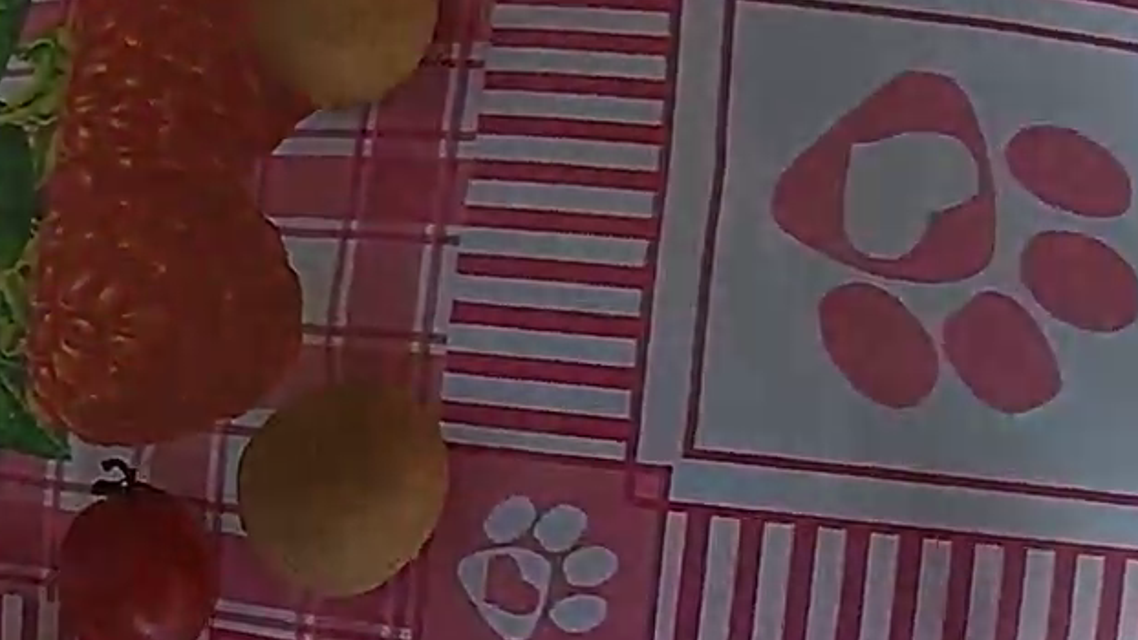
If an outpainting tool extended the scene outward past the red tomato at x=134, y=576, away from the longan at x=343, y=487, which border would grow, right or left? Left.
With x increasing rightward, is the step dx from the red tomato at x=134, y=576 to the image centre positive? Yes.
